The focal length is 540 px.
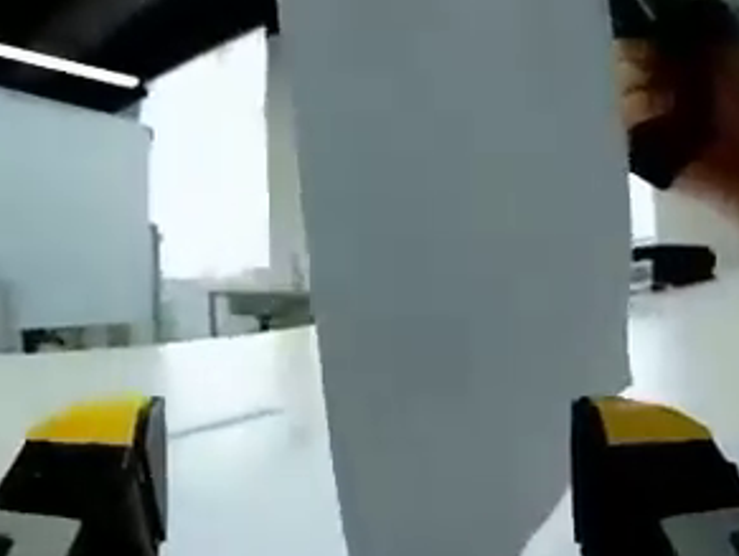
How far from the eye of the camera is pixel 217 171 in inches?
153.52

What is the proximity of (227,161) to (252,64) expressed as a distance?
0.749 meters

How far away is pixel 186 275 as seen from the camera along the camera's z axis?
4126 mm

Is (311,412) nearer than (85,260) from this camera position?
Yes

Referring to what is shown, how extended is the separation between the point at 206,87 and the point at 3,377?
3.796 meters

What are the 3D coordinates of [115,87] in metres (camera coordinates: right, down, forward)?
(-2.469, -1.734, 4.509)

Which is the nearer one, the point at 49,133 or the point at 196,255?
the point at 49,133

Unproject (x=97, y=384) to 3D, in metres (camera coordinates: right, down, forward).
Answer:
(-0.389, 0.174, 0.706)

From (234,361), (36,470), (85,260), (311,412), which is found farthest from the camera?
(85,260)

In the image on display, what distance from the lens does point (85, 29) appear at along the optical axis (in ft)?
11.493

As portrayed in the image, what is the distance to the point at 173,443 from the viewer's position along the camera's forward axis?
1.540ft

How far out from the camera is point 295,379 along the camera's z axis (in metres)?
0.791

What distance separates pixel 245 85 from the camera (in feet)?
12.179

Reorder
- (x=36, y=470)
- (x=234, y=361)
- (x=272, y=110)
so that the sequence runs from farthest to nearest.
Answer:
(x=272, y=110)
(x=234, y=361)
(x=36, y=470)

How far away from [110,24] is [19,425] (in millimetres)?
4020

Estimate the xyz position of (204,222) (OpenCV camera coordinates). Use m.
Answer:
(-1.269, -0.401, 3.986)

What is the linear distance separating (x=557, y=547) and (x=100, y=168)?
1496 mm

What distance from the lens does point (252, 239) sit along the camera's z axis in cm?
367.6

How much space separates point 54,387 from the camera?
2.139 feet

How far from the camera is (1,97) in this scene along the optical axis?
1.067 m

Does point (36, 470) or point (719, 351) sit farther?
point (719, 351)

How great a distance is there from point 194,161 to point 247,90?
0.780 metres

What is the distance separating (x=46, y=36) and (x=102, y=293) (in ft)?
11.312
